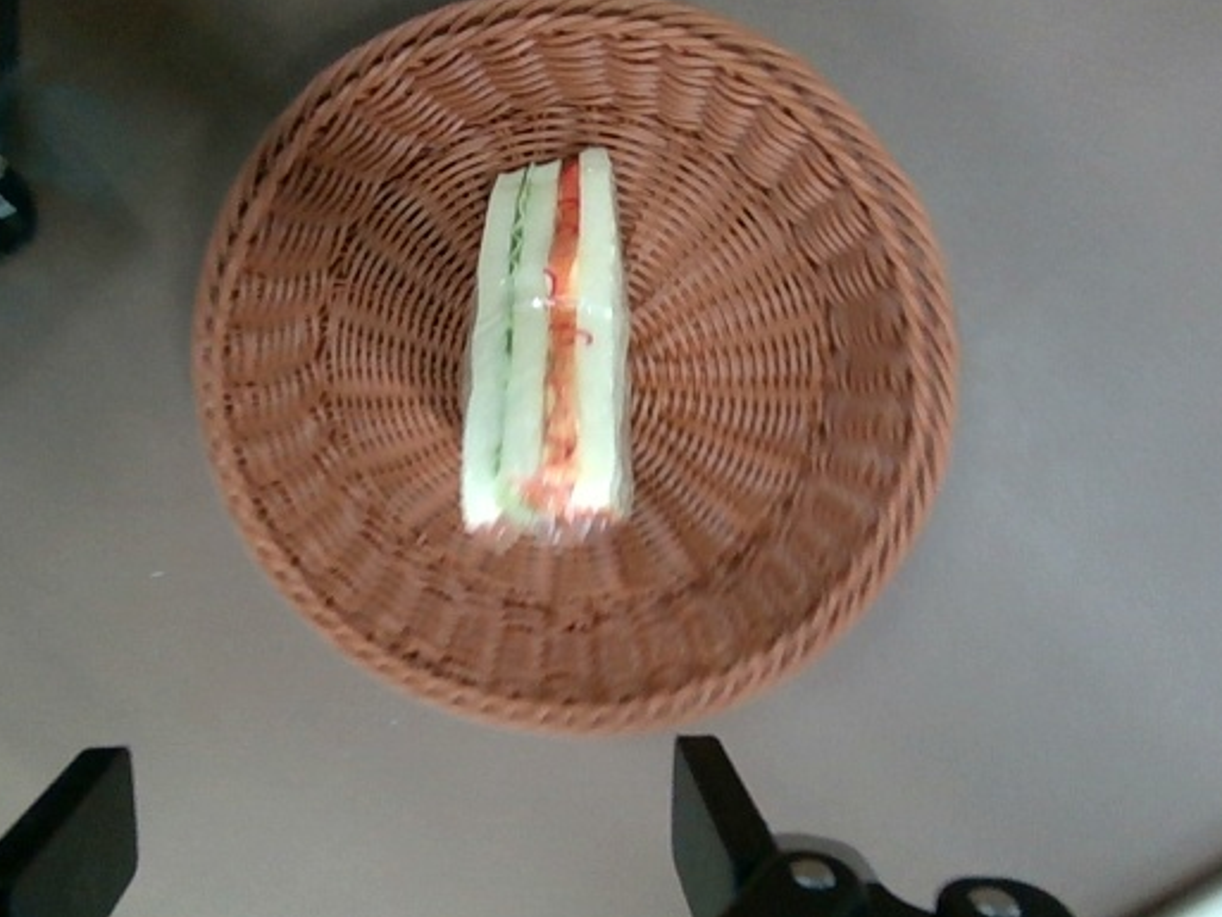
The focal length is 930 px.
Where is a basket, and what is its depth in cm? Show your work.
Position in the image: (794, 444)
Endpoints: (305, 89), (842, 627)
Size in the image = √((842 - 305)² + (627 - 89)²) = 760 px
Actual size ≈ 28.9 cm
Depth = focal length · actual size / size in the image = 930 · 28.9 / 760 = 35.4 cm
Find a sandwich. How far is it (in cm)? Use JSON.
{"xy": [551, 353], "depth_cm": 30.5}
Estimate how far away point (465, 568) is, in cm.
42.3
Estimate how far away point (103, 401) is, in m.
0.438
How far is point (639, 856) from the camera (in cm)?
47.5
